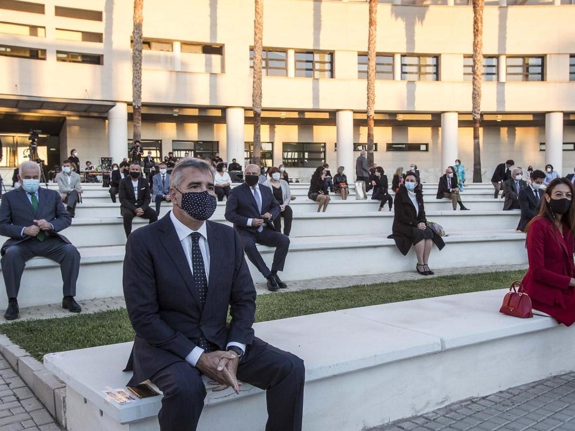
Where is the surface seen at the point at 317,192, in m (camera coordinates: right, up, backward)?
(0.93, 0.68, -18.75)

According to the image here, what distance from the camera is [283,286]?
371 inches

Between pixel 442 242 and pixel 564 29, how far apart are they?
102ft

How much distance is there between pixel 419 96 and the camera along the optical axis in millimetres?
36792

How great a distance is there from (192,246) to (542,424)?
2.85 metres

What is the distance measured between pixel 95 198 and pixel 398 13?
81.6 feet

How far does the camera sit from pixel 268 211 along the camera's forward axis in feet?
33.0

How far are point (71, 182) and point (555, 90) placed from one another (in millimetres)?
30716

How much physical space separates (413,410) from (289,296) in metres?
4.07

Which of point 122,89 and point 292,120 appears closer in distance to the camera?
point 122,89

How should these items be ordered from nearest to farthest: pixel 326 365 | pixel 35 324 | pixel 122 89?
pixel 326 365, pixel 35 324, pixel 122 89

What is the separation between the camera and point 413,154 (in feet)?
131

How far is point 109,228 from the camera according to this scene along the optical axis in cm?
1166

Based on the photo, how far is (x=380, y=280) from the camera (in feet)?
33.2

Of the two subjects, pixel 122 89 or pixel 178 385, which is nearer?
pixel 178 385

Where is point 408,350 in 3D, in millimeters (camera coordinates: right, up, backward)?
(887, -986, -4462)

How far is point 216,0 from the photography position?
1355 inches

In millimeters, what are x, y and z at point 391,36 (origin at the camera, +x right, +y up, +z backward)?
(6111, 10454, -36871)

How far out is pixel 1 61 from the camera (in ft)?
100

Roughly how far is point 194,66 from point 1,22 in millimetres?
9458

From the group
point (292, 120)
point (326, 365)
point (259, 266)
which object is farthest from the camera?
point (292, 120)

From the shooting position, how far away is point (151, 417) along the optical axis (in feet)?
10.9
